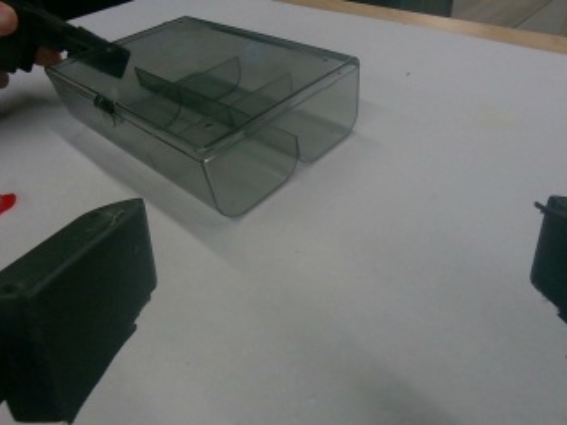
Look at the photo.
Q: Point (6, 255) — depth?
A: 21.9 cm.
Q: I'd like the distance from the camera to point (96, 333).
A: 7.1 cm.
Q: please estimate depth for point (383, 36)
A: 38.5 cm.
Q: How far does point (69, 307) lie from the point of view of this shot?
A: 6.5 cm.
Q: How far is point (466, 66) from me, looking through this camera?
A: 31.8 cm.
